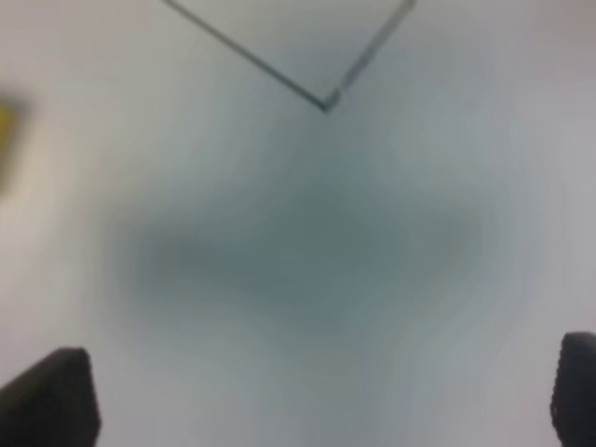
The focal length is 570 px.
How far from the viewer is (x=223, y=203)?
0.741 feet

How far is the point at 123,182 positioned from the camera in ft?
0.705

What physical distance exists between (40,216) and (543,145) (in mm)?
214

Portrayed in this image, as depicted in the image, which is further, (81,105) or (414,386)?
(414,386)

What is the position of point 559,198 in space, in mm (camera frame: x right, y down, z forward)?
(120, -12, 266)

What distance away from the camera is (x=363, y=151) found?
0.238m

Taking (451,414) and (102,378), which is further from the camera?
(451,414)

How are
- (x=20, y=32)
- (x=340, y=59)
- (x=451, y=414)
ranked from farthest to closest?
(x=451, y=414), (x=340, y=59), (x=20, y=32)

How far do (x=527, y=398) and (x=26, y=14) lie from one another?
0.886ft

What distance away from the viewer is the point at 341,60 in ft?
0.754

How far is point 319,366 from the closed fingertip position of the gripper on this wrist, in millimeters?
130

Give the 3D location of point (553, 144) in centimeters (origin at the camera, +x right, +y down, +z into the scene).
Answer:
(11.6, -3.6, 26.1)

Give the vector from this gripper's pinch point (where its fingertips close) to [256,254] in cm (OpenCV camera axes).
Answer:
(-2.0, -1.7, 11.2)

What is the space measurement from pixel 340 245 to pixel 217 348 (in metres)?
0.067

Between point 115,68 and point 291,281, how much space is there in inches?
4.22

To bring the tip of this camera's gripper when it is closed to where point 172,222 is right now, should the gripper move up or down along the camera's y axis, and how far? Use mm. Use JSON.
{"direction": "up", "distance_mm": 31}

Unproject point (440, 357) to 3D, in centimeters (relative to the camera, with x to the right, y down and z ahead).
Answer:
(6.5, 6.1, 26.2)

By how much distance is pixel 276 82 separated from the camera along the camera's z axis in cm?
22.4

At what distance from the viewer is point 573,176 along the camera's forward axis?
266mm

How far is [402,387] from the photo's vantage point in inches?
10.18

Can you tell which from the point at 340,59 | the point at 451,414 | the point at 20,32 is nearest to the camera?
the point at 20,32

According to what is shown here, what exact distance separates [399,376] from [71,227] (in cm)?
15.3

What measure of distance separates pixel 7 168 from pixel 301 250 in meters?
0.114

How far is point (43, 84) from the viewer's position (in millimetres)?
203

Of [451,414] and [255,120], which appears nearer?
[255,120]

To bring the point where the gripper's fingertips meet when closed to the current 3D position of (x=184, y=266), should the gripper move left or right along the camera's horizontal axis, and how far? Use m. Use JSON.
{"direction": "left", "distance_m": 0.048}

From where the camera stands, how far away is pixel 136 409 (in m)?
0.228
